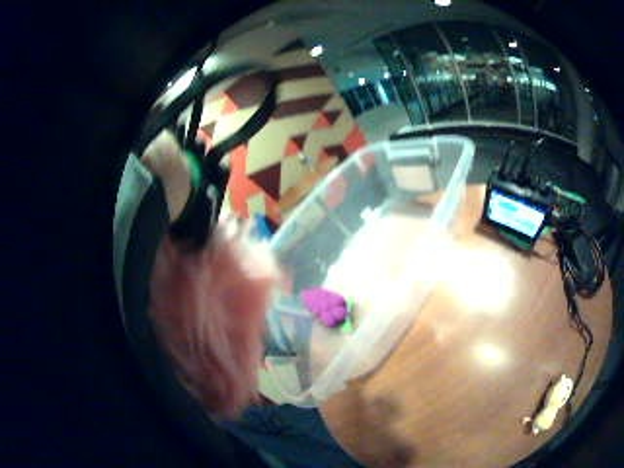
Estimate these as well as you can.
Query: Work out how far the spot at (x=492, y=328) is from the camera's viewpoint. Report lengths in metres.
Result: 0.185
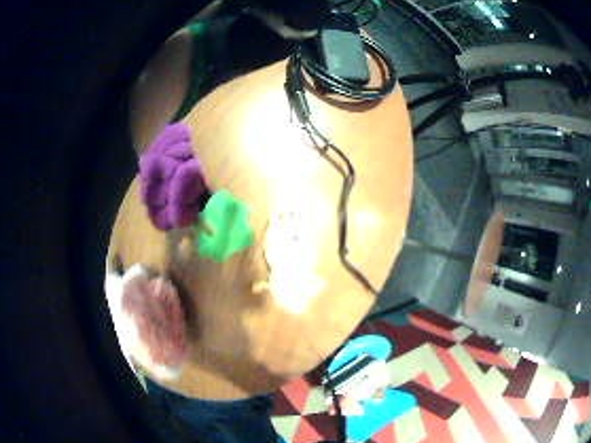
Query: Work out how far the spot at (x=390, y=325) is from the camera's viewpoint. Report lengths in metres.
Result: 1.318
